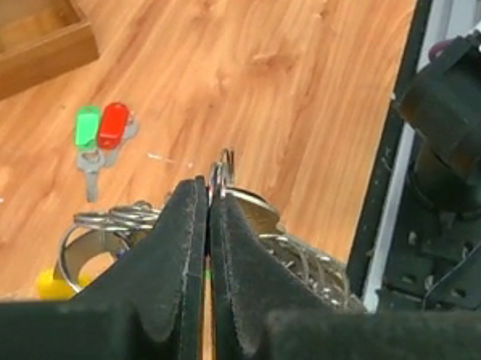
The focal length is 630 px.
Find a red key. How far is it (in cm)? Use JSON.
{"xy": [116, 114], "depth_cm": 56.4}
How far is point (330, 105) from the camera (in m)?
0.567
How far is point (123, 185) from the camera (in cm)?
52.6
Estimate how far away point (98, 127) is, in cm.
55.8
